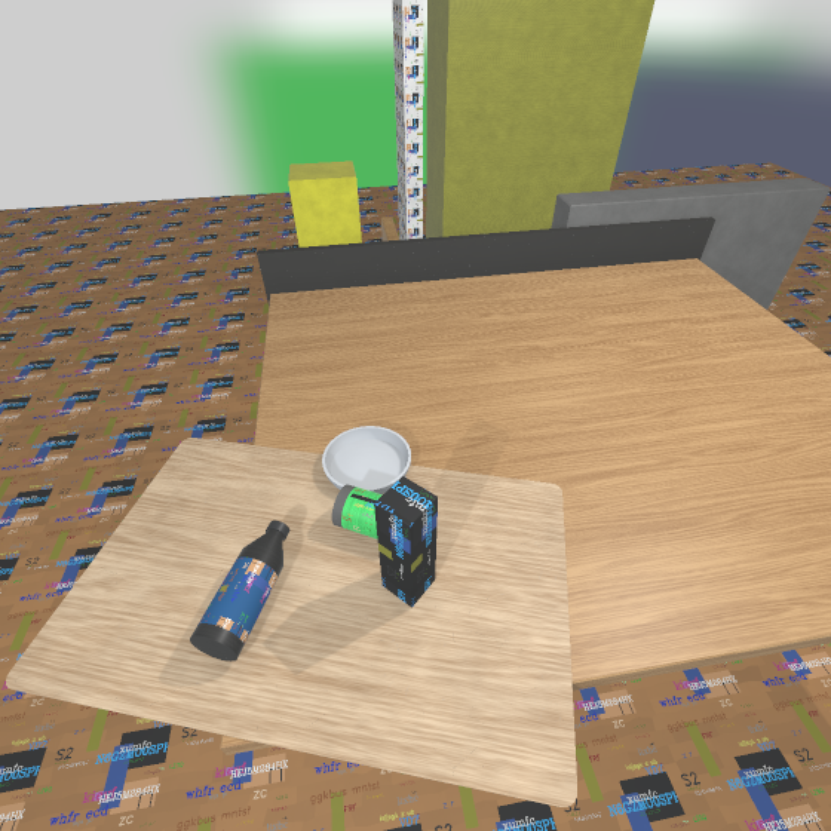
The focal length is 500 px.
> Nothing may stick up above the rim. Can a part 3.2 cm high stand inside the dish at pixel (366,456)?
no
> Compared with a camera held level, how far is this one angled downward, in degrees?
approximately 42 deg
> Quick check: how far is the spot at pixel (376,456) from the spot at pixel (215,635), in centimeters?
approximately 36.5 cm
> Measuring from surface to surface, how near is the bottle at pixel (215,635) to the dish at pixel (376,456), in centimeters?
approximately 10.2 cm
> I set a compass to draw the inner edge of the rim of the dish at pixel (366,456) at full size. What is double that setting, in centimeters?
approximately 13.4 cm
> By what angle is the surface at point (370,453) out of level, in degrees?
approximately 0 deg
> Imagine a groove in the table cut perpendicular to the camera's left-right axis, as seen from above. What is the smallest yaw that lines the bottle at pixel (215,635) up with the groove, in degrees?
approximately 15 deg
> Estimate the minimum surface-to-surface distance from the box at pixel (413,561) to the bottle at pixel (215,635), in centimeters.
approximately 13.1 cm
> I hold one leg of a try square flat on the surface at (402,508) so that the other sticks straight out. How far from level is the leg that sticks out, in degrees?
approximately 90 deg
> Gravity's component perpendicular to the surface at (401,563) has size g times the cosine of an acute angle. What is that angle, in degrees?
approximately 90 deg
